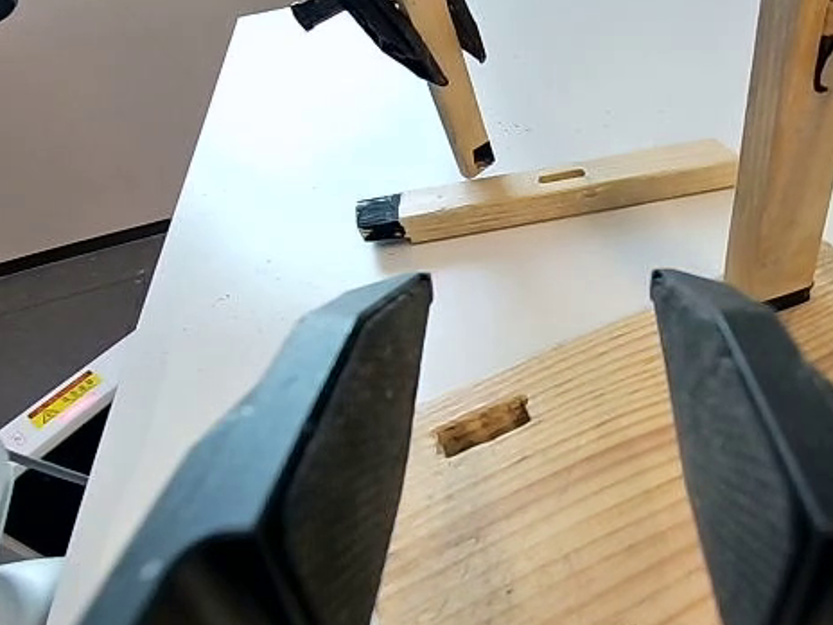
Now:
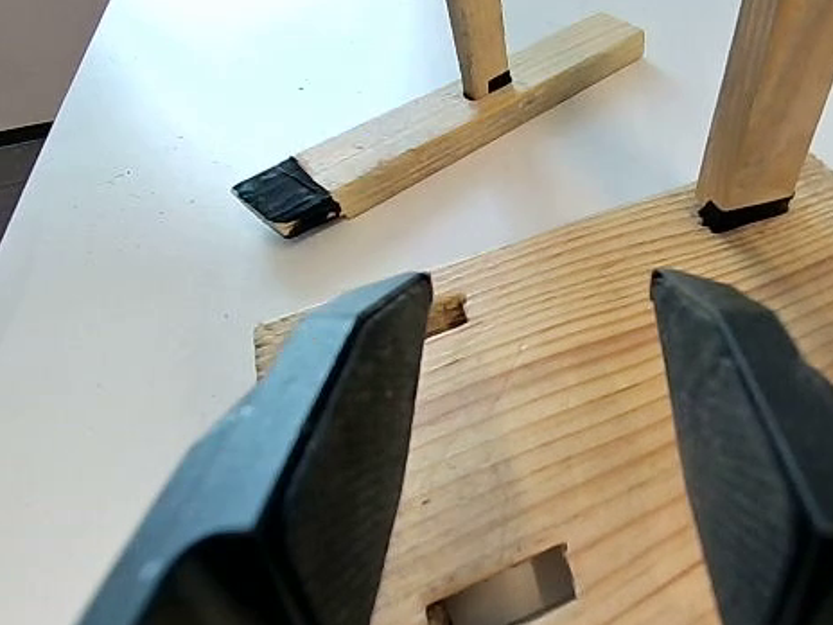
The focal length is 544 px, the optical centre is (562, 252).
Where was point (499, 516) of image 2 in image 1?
[575, 602]
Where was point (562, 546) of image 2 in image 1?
out of view
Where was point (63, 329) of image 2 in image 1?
[183, 443]
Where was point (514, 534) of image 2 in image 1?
[590, 618]
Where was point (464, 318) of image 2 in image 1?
[527, 417]
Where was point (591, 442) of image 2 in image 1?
[650, 530]
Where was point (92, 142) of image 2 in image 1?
[195, 271]
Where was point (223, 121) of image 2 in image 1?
[305, 244]
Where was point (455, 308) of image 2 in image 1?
[518, 407]
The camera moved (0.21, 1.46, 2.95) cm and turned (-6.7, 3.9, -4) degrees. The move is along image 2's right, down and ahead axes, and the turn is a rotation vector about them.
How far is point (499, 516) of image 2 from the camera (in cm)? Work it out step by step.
Match in image 1: (575, 602)
Lens distortion: small
With the camera's turn undone = (575, 602) rotated by (6.7, -3.9, 4) degrees = (517, 517)
Disparity in x = 517 - 499 = 18 px
Pixels from centre = 517 - 562 = -45 px
Depth = (focal length * move right - pixels from centre * move ahead) / disparity = (544 * 0.21 - (-45) * 2.95) / 18 = (114.24 - (-132.75)) / 18 = 246.99 / 18 = 13.7 cm
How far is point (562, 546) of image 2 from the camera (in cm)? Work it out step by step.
Match in image 1: out of view, so can't triangulate
Depth: about 13.3 cm
